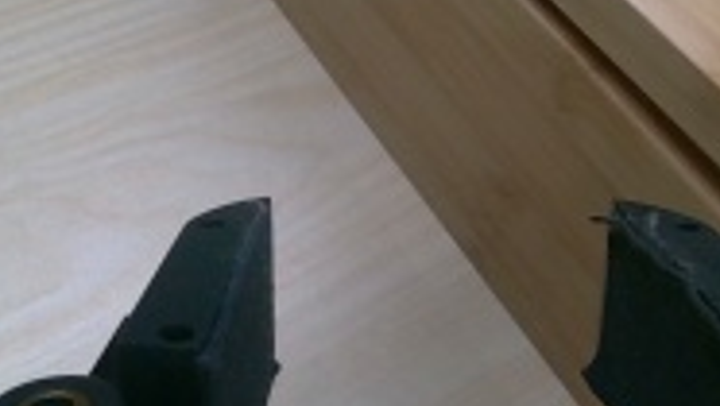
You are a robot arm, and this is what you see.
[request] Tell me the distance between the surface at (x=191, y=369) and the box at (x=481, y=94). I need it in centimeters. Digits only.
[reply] 11
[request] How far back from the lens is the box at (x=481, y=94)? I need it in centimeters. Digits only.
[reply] 17
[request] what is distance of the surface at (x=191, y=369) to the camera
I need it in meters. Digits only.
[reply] 0.07
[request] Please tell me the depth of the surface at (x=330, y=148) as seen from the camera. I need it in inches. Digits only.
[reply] 9
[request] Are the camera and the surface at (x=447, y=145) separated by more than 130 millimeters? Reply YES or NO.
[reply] YES
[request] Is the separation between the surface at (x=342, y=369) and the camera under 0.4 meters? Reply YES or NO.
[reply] YES
